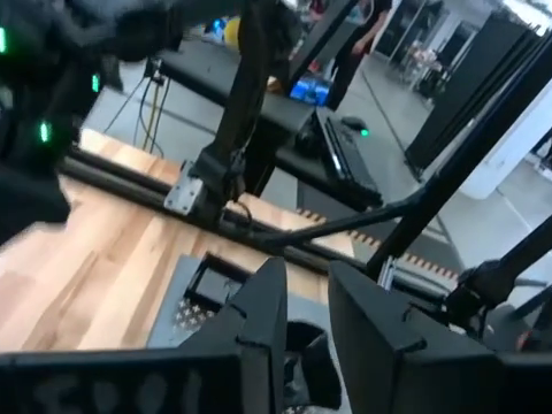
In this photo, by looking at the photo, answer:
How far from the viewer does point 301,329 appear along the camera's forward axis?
390 mm

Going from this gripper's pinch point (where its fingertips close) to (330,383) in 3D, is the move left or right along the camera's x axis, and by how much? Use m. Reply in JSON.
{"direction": "right", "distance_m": 0.043}

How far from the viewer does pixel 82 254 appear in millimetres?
565

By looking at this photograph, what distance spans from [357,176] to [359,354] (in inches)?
36.80

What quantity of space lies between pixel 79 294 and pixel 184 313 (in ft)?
0.728

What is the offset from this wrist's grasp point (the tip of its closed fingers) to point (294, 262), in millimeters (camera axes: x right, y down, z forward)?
(28, 93, 647)

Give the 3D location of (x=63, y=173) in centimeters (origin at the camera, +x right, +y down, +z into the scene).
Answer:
(-38.5, -6.1, 67.5)

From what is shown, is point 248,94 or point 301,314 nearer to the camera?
point 301,314

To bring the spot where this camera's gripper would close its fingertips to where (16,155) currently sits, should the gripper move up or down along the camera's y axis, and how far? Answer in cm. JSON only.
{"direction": "up", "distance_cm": 6.1}

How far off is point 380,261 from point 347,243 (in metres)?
0.120

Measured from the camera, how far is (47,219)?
0.283m

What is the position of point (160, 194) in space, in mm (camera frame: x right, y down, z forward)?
(-226, -23, 729)

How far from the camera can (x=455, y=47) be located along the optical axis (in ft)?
15.437

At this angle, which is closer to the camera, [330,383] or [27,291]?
[330,383]

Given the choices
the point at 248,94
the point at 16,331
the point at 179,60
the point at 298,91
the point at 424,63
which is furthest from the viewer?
the point at 424,63

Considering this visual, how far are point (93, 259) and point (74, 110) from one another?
0.316 meters

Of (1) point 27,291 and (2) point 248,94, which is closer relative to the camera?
(1) point 27,291

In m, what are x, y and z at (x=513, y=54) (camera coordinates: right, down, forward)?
(1.938, -1.243, 3.011)

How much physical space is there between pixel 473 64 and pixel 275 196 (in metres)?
2.415

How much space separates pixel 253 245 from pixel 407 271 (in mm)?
385

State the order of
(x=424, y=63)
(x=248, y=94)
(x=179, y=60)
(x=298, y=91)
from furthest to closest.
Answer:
(x=424, y=63)
(x=298, y=91)
(x=179, y=60)
(x=248, y=94)

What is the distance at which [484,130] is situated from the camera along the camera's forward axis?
0.586 metres

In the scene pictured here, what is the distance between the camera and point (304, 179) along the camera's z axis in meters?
0.992

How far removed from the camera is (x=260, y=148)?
3.364ft

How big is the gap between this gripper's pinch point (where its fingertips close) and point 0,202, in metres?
0.255

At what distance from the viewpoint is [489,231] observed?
136.34 inches

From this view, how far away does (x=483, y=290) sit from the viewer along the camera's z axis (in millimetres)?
788
